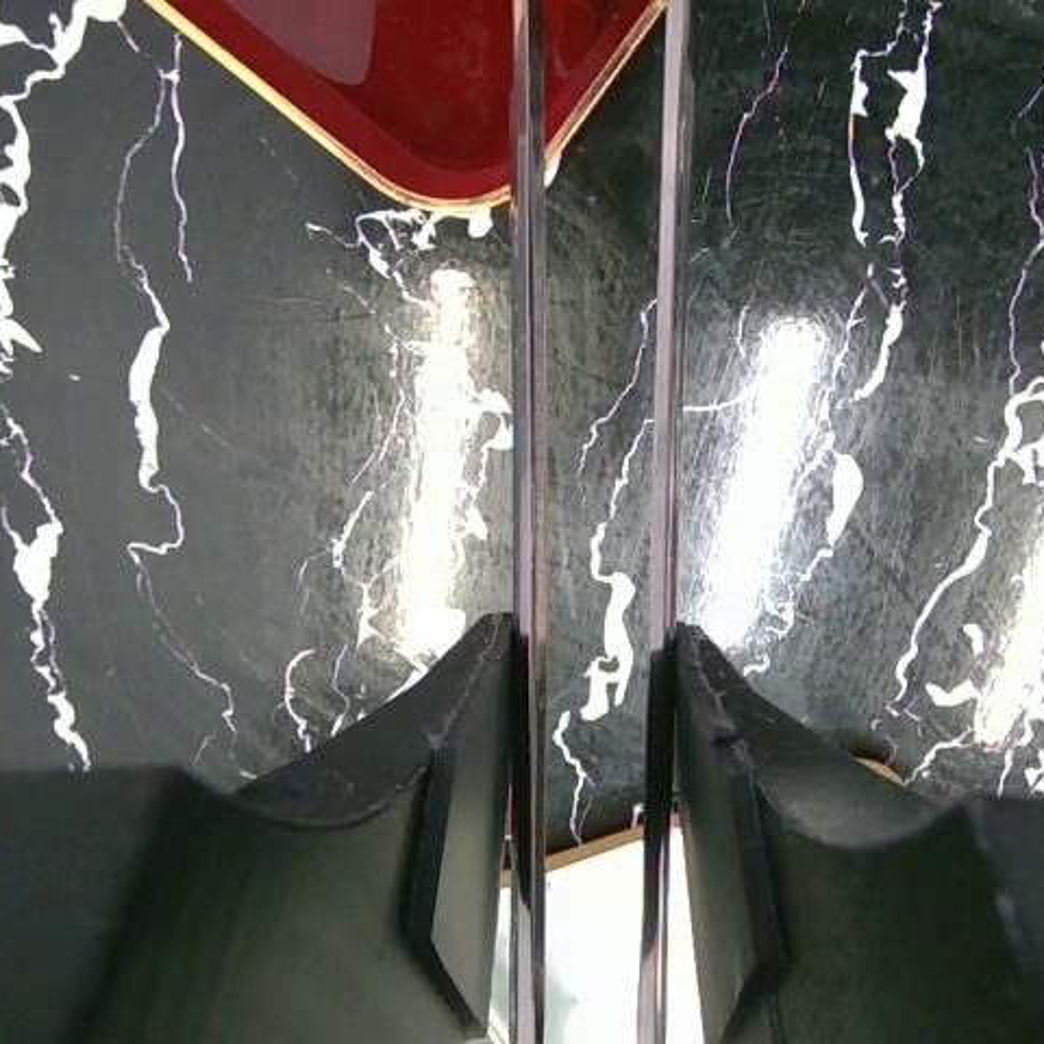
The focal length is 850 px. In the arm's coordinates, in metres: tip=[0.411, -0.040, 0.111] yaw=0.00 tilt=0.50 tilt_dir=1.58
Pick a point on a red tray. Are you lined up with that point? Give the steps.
Red tray: at (399, 85)
Where the gripper would land: (604, 475)
Offset right in the image ≈ -0.050 m
Offset up in the image ≈ 0.098 m
Image right, in the arm's axes = (cos(yaw), sin(yaw)) = (cos(0.00), sin(0.00)) = (1.000, 0.000)
Image up, in the arm's axes = (-sin(yaw), cos(yaw)) = (0.000, 1.000)
Move = offset right × image right + offset up × image up = -0.050 × (1.000, 0.000) + 0.098 × (0.000, 1.000) = (-0.050, 0.098) m
New position = tip + move = (0.411, -0.040) + (-0.050, 0.098) = (0.361, 0.058) m
Length of the move = √((-0.050)² + 0.098²) = 0.110 m
Lined up (within 0.02 m)? 0.110 ≥ 0.02, so no
